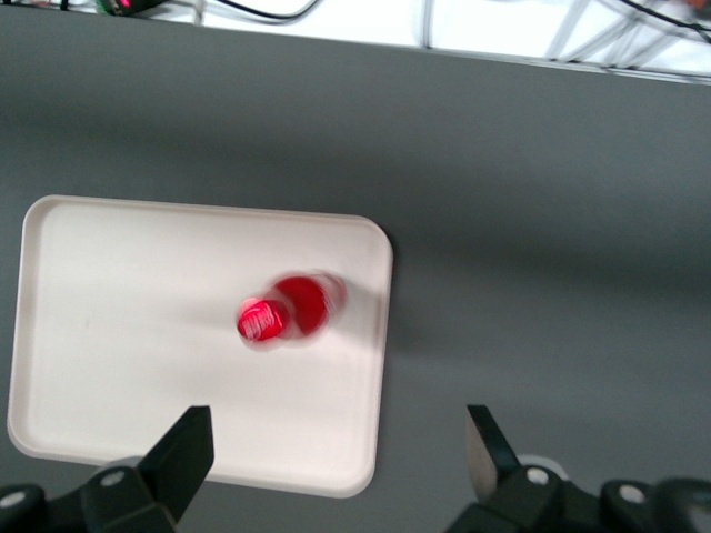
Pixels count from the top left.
Query: Could you estimate how far the spot at pixel (164, 385) is from the camera? In centimeters, please. Tell me briefly.
Result: The spot at pixel (164, 385) sits about 43.5 cm away.
Query: i need the depth for the spot at pixel (516, 232)
In centimeters, please. Tell me briefly.
Result: About 41.1 cm from the camera.
Query: Compute the depth of the spot at pixel (114, 104) in camera coordinates. In centimeters, please. Tell me briefly.
Result: Looks like 43.9 cm.
Query: If I'm looking through this camera, how far away is the spot at pixel (151, 340)? In centimeters, please. Tell me briefly.
Result: Around 43.6 cm.
